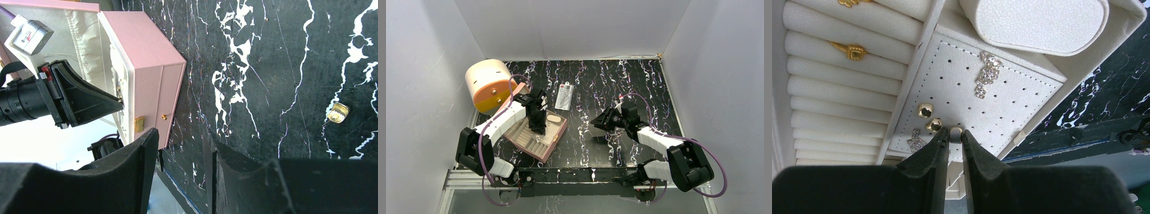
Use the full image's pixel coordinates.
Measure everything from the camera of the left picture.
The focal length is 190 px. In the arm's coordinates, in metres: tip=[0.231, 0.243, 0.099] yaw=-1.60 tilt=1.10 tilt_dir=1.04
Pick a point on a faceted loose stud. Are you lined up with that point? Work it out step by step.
Faceted loose stud: pixel (337, 112)
Spot straight below the gripper: (256, 108)
Gap right in the image: about 0.066 m
Gap up in the image: about 0.023 m, ignoring height (the point only appears below the landing spot because of the viewpoint)
Image right, in the arm's axes = (cos(yaw), sin(yaw)) = (cos(-1.60), sin(-1.60)) = (-0.029, -1.000)
Image up, in the arm's axes = (-sin(yaw), cos(yaw)) = (1.000, -0.029)
Move = gap right * image right + gap up * image up = 0.066 * (-0.029, -1.000) + 0.023 * (1.000, -0.029) = (0.021, -0.067) m
Target = tip + move = (0.231, 0.243) + (0.021, -0.067) = (0.252, 0.176) m
Distance to move = sqrt(0.021^2 + (-0.067)^2) = 0.070 m
Lined up (within 0.02 m)? 0.070 >= 0.02, so no
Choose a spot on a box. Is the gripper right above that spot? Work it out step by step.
Box: pixel (151, 53)
Spot straight below the gripper: (256, 108)
Gap right in the image: about -0.155 m
Gap up in the image: about 0.034 m
Image right, in the arm's axes = (cos(yaw), sin(yaw)) = (cos(-1.60), sin(-1.60)) = (-0.029, -1.000)
Image up, in the arm's axes = (-sin(yaw), cos(yaw)) = (1.000, -0.029)
Move = gap right * image right + gap up * image up = -0.155 * (-0.029, -1.000) + 0.034 * (1.000, -0.029) = (0.038, 0.154) m
Target = tip + move = (0.231, 0.243) + (0.038, 0.154) = (0.269, 0.397) m
Distance to move = sqrt(0.038^2 + 0.154^2) = 0.159 m
Lined up (within 0.02 m)? 0.159 >= 0.02, so no
